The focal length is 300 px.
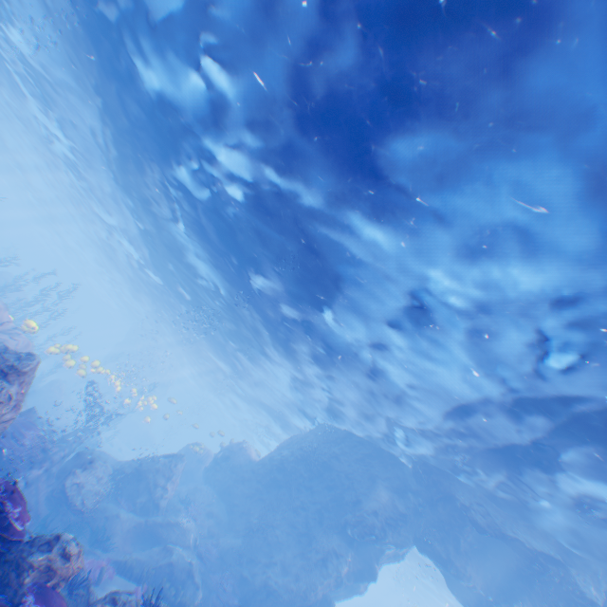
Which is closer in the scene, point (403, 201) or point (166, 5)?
point (403, 201)

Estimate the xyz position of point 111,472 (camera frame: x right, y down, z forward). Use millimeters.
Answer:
(-9690, 8542, 15312)

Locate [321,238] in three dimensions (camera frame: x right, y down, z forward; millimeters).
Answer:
(623, -2189, 10227)

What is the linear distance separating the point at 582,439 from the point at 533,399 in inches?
63.4

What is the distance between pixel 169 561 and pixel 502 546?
14801 mm

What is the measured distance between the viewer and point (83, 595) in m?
6.89

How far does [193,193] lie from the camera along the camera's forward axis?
13.8 metres

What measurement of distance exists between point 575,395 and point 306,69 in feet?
34.3

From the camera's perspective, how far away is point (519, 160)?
558 cm

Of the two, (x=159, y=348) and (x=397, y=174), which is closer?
(x=397, y=174)

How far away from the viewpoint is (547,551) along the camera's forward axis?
1173 centimetres

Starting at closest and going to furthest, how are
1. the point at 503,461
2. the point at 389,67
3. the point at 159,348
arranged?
1. the point at 389,67
2. the point at 503,461
3. the point at 159,348

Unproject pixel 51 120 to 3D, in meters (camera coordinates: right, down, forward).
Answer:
(-16.27, -11.80, 19.61)

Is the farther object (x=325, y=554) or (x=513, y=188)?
(x=325, y=554)

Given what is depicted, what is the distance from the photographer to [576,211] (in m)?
5.51

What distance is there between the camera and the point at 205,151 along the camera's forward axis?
37.2 ft

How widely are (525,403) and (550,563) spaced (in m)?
7.96

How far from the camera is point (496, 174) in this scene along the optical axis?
594 cm

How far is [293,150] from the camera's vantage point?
8711 millimetres

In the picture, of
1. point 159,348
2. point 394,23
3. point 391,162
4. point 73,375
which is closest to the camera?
point 394,23

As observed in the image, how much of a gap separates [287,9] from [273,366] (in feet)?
61.2

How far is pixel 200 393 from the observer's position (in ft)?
195

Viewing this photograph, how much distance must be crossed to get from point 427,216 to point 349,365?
28.7 feet
